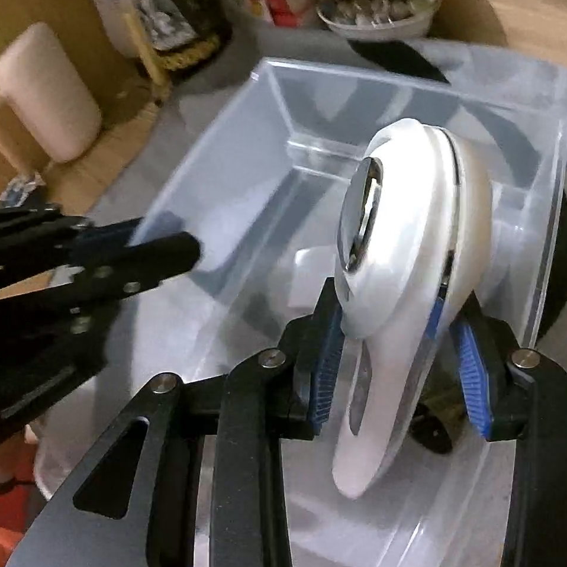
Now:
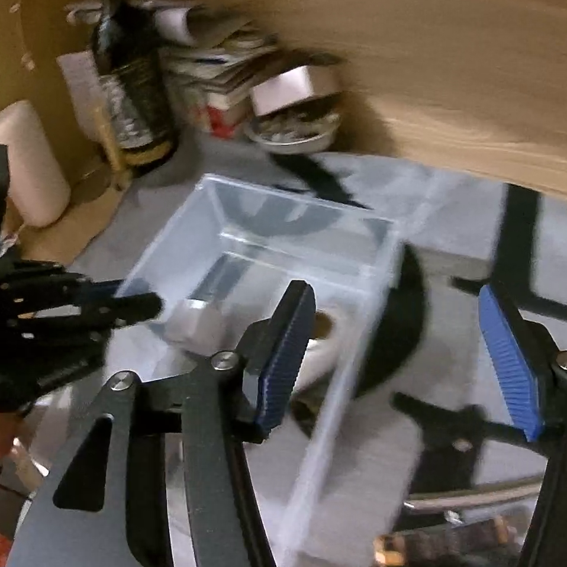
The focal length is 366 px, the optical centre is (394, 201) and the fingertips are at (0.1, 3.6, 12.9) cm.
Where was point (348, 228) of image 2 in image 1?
[464, 133]
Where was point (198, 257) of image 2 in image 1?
[257, 176]
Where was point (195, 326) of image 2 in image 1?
[252, 279]
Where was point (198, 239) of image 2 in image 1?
[256, 151]
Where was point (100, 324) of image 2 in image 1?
[98, 295]
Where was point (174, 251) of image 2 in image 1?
[220, 168]
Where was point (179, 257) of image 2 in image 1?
[228, 177]
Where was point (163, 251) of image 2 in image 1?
[204, 169]
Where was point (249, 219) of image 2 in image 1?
[327, 121]
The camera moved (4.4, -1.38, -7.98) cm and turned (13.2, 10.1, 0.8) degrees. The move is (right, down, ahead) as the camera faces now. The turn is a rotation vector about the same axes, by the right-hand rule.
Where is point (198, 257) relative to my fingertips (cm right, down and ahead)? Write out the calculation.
In image 1: (257, 176)
Lens distortion: too large to triangulate
Estimated depth ≈ 26.6 cm
Right of the camera ≈ -16.0 cm
Down from the camera ≈ 4.6 cm
Offset = (right, down, depth) - fingertips = (-16.0, 4.6, 26.6) - (0.1, 3.6, 12.9) = (-16.1, 1.0, 13.7) cm
Between the fingers? no
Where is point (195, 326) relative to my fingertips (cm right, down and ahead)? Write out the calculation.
In image 1: (252, 279)
Lens distortion: too large to triangulate
Estimated depth ≈ 21.2 cm
Right of the camera ≈ -13.5 cm
Down from the camera ≈ 8.5 cm
Offset = (right, down, depth) - fingertips = (-13.5, 8.5, 21.2) - (0.1, 3.6, 12.9) = (-13.6, 4.9, 8.3) cm
Between the fingers? no
